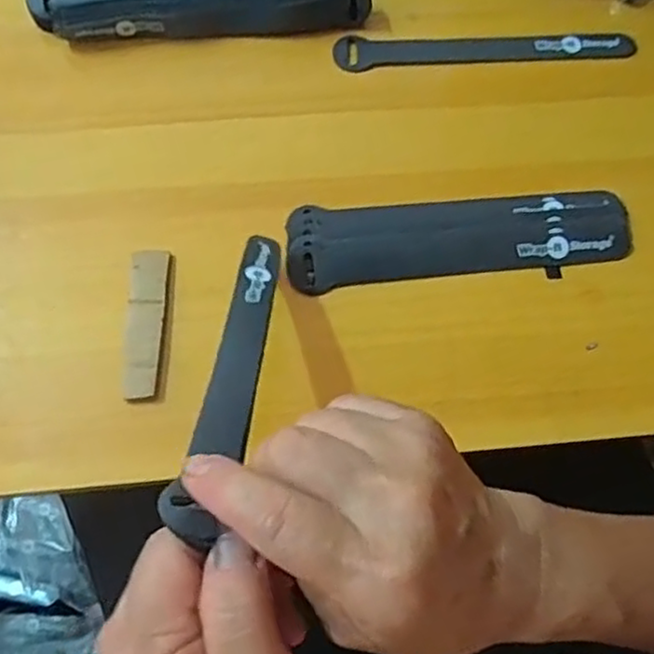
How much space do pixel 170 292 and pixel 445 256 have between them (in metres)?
0.159

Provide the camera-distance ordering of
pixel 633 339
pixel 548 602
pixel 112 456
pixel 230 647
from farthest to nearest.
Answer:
1. pixel 633 339
2. pixel 112 456
3. pixel 548 602
4. pixel 230 647

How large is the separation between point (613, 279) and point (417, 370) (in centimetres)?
13.0

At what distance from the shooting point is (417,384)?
1.250 feet

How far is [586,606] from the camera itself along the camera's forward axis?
25.2 centimetres

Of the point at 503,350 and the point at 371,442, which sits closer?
the point at 371,442

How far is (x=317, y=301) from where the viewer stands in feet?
1.289

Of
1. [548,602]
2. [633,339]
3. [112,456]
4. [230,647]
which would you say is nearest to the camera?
[230,647]

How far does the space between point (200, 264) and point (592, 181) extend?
0.244 meters

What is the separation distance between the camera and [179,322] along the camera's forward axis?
0.385 metres

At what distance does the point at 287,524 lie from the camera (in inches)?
8.08

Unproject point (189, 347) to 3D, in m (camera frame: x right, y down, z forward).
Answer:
(-0.075, 0.011, 0.380)

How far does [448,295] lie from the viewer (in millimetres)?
393

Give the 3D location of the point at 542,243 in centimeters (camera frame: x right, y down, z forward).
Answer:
(12.6, -4.9, 40.5)

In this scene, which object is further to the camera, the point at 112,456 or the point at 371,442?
the point at 112,456

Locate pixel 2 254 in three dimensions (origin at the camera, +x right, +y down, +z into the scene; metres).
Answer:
(-0.182, -0.041, 0.390)

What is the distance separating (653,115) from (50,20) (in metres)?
0.388

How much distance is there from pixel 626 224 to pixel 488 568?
264 mm

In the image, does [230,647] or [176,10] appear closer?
[230,647]

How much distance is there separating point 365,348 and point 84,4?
28.9 centimetres

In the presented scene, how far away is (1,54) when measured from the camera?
0.439m

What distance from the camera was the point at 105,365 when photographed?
14.80 inches

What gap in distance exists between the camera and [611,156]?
428mm
